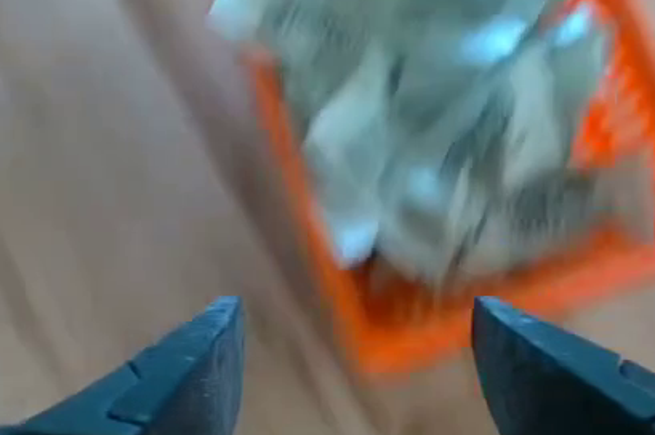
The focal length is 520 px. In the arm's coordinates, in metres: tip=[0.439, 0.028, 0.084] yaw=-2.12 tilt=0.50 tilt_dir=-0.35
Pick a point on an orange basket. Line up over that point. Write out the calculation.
Orange basket: pixel (405, 327)
Where the gripper would land: (366, 311)
Offset right in the image ≈ 0.011 m
Offset up in the image ≈ -0.005 m
Image right, in the arm's axes = (cos(yaw), sin(yaw)) = (cos(-2.12), sin(-2.12)) = (-0.522, -0.853)
Image up, in the arm's axes = (-sin(yaw), cos(yaw)) = (0.853, -0.522)
Move = offset right × image right + offset up × image up = 0.011 × (-0.522, -0.853) + (-0.005) × (0.853, -0.522) = (-0.010, -0.007) m
Goal = tip + move = (0.439, 0.028) + (-0.010, -0.007) = (0.429, 0.021) m
Length of the move = √((-0.010)² + (-0.007)²) = 0.012 m
Already lined up (within 0.02 m)? 0.012 < 0.02, so yes
